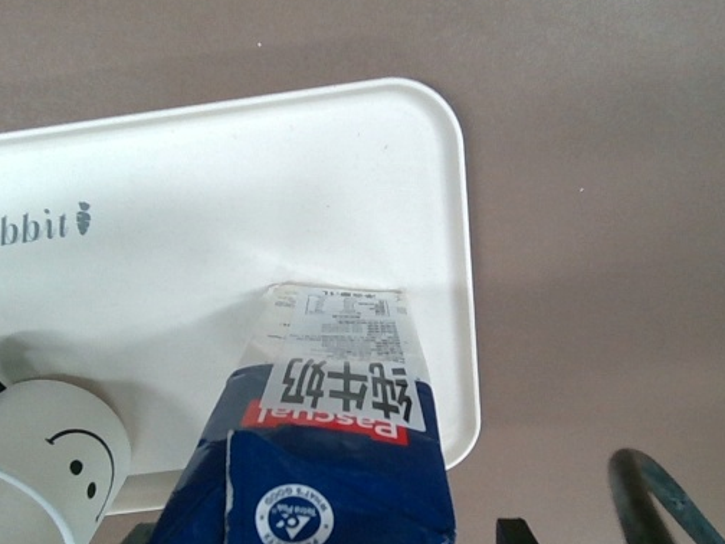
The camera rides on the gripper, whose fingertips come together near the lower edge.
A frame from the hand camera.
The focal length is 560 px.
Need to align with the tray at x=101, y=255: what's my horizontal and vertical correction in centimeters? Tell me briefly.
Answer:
The offset is 12.7 centimetres left and 8.1 centimetres up.
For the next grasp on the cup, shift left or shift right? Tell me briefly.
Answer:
The cup? left.
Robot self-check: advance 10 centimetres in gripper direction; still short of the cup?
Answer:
No
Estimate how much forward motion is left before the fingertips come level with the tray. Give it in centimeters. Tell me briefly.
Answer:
About 13.5 centimetres.
